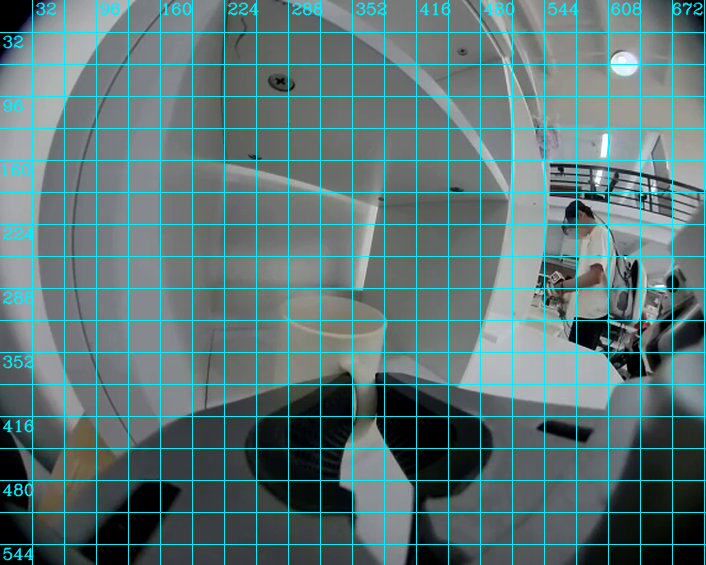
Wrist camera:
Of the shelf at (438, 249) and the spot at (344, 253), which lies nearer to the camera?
The shelf at (438, 249).

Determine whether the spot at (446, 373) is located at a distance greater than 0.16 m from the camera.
Yes.

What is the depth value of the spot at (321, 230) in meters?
0.308 m.

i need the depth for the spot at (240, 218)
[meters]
0.234 m.

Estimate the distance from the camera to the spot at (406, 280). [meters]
0.271 m.

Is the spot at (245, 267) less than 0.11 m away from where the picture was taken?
No.

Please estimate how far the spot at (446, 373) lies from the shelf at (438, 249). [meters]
0.161 m.

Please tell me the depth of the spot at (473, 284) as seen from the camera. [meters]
0.189 m.

